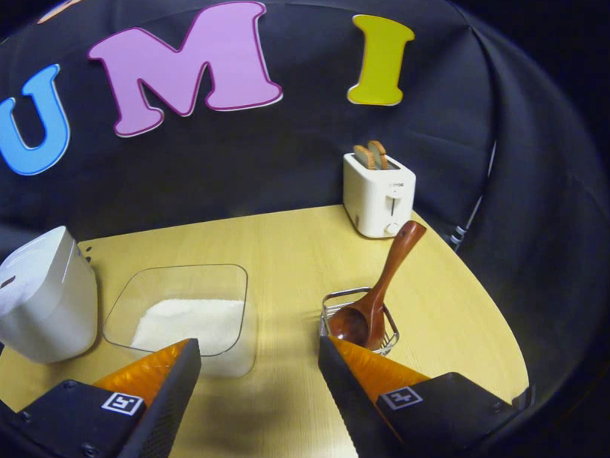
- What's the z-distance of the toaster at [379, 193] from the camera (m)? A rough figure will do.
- 0.49 meters.
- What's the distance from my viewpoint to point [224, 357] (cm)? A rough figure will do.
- 22 centimeters.
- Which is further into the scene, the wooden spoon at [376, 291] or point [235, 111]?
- Point [235, 111].
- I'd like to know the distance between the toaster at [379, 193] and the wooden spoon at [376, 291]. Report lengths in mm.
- 287 millimeters.
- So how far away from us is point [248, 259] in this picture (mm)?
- 510 millimeters.
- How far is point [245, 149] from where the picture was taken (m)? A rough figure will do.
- 0.51 meters.
